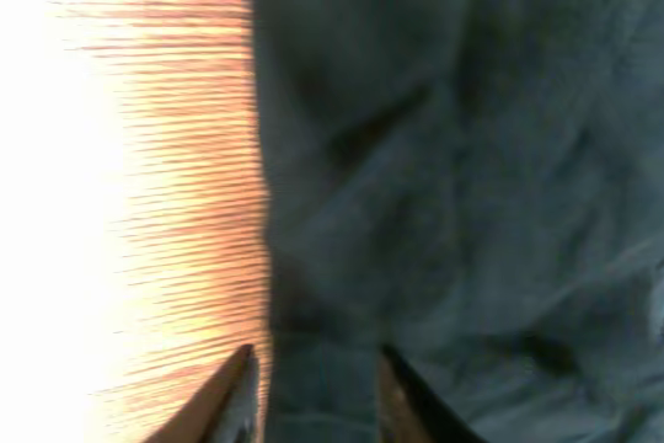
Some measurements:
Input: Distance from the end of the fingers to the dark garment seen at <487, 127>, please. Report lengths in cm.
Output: Approx. 10.3 centimetres.
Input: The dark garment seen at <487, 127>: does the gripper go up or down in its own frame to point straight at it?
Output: Up.
